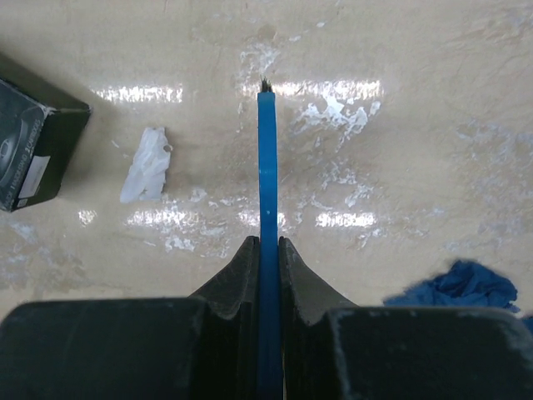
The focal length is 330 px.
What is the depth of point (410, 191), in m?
0.290
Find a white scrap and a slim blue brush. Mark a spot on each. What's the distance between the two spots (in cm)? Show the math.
White scrap: pixel (146, 173), depth ~ 28.5 cm
Slim blue brush: pixel (266, 158), depth ~ 13.6 cm
Gap across the image ~ 10.7 cm
Depth gap = 28.5 - 13.6 = 14.9 cm
Straight-line distance = sqrt(gap across the image**2 + depth gap**2) = sqrt(10.7**2 + 14.9**2) = 18.3 cm
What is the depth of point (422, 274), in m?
0.309
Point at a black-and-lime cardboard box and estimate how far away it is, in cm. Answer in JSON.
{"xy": [33, 167], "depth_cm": 25.8}
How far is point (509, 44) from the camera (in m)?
0.254
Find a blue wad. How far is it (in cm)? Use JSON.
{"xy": [458, 287], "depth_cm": 29.7}
